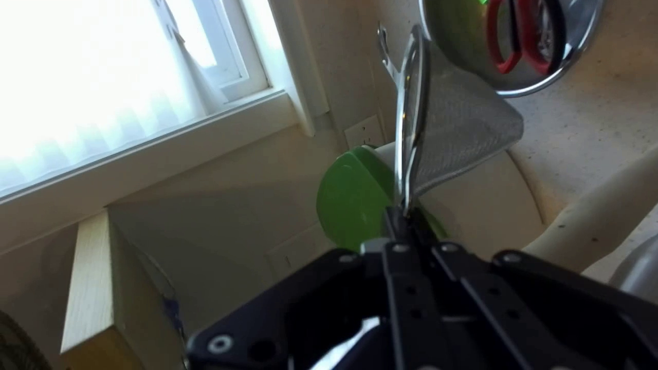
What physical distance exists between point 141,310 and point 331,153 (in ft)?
1.379

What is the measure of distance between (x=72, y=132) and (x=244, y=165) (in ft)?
0.816

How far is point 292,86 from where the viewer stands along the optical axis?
61.6cm

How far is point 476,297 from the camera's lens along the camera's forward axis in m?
0.093

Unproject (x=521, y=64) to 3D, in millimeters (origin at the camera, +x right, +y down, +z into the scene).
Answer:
(190, -123, 379)

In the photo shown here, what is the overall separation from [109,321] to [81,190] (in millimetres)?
303

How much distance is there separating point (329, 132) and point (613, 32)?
44.0cm

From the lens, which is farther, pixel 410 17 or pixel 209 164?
pixel 209 164

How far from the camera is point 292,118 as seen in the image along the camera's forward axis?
0.652 metres

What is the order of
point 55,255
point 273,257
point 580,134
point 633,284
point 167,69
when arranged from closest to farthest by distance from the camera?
point 633,284 < point 580,134 < point 55,255 < point 167,69 < point 273,257

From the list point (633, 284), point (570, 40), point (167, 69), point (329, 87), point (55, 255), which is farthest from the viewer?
point (329, 87)

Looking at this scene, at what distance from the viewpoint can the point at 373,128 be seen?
28.87 inches

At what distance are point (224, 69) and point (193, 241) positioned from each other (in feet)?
1.033

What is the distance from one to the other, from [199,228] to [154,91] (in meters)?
0.227

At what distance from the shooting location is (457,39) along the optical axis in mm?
442

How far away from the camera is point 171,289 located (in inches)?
24.29

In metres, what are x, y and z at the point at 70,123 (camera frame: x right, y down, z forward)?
(-0.375, -0.092, 0.542)

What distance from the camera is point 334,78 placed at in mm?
665

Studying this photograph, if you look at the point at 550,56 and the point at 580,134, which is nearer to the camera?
the point at 550,56

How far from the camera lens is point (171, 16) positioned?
1.818ft

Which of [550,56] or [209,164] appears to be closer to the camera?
[550,56]

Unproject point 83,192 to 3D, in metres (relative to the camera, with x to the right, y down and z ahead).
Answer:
(-0.344, 0.008, 0.522)

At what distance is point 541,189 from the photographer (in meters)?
0.503
